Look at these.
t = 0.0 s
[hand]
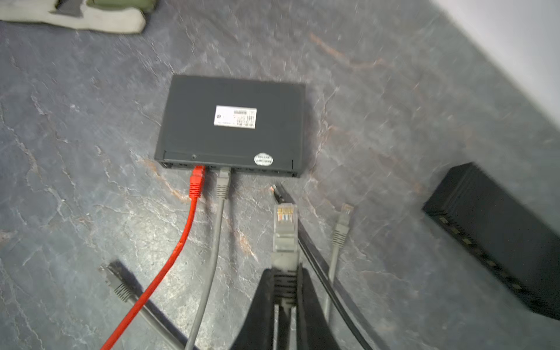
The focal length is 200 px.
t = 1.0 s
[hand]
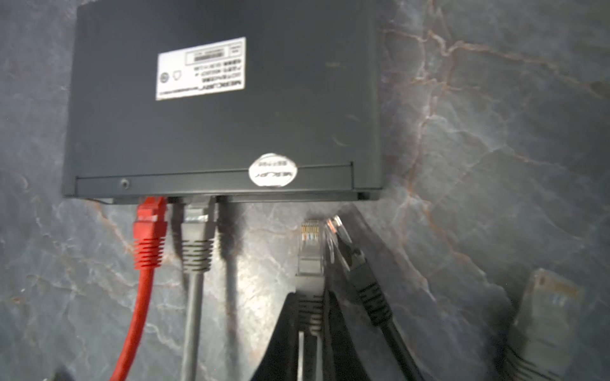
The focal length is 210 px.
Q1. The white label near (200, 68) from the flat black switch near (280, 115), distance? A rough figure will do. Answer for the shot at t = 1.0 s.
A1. 45 millimetres.

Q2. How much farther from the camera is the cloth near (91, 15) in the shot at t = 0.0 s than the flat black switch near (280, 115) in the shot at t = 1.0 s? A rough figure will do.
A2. 187 millimetres.

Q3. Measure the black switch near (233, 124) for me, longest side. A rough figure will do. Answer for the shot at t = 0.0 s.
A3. 157 millimetres.

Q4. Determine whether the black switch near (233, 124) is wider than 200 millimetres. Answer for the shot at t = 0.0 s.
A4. No.

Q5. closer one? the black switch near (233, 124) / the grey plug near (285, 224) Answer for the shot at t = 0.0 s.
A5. The grey plug.

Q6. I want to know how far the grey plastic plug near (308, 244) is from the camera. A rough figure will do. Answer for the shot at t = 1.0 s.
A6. 96 millimetres.

